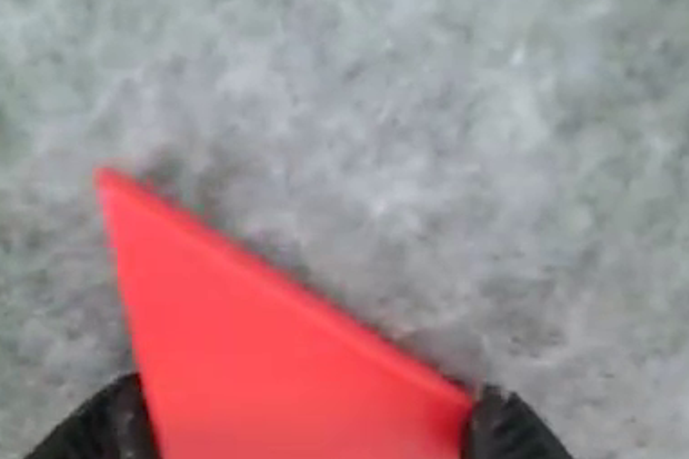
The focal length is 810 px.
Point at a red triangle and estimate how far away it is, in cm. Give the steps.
Pixel: (304, 434)
Opposite edges: (158, 436), (435, 374)
Size in the image = sqrt((435 - 158)^2 + (436 - 374)^2) = 284 px
Actual size: about 3.9 cm
Distance = focal length * actual size / size in the image = 810 * 3.9 / 284 = 11.1 cm
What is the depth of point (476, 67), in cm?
9.9
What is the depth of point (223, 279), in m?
0.10
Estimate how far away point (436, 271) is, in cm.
11.1
